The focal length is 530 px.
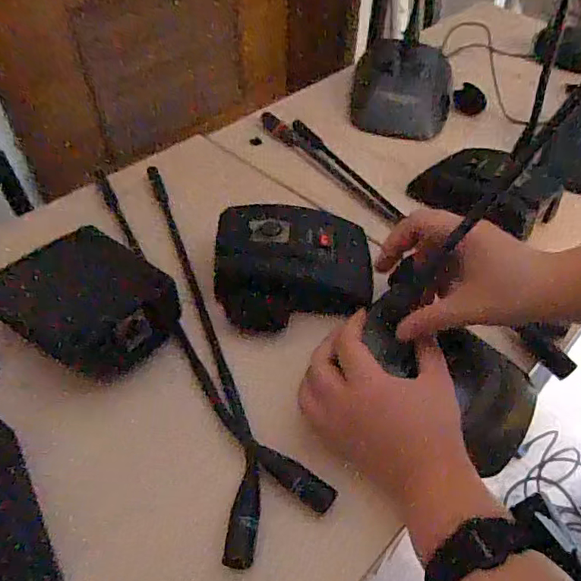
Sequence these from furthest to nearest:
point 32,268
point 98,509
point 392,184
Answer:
point 392,184 > point 32,268 > point 98,509

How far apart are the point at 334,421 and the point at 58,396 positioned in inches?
7.95

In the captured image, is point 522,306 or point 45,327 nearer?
point 522,306

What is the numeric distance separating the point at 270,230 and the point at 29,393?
0.723 ft

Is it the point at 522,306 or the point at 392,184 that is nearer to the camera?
the point at 522,306

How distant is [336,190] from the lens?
56.8 centimetres

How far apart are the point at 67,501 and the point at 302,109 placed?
0.503m

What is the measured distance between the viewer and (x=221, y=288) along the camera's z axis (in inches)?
17.32

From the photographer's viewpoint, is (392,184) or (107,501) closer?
(107,501)

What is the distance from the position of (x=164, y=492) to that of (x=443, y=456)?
0.605 feet

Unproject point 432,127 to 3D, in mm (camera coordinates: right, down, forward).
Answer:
(176, -193, 661)

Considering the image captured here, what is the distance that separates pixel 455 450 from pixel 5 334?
34.0 centimetres

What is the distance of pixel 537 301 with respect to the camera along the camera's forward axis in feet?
1.126

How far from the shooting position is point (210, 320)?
0.435m

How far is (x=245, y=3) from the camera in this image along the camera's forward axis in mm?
712

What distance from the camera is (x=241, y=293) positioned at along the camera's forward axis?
0.438 m

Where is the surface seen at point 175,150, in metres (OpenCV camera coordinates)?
(-0.120, -0.144, 0.611)

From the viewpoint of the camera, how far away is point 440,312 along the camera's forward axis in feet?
1.159

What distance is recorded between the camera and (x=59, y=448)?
0.367m

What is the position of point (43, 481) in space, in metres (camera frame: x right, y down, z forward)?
(-0.162, 0.128, 0.351)

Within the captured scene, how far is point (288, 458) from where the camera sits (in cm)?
34.3

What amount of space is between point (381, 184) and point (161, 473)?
383 millimetres

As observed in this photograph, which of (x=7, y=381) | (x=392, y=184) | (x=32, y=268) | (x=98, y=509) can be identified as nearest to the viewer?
(x=98, y=509)
